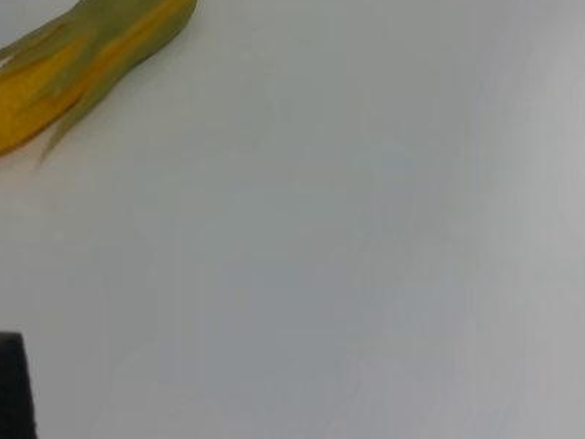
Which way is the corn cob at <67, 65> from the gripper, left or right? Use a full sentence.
The side of the gripper that the corn cob at <67, 65> is on is the left.
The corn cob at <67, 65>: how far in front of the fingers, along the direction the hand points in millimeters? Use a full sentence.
Along the gripper's pointing direction, the corn cob at <67, 65> lies ahead of the fingertips by 368 mm.
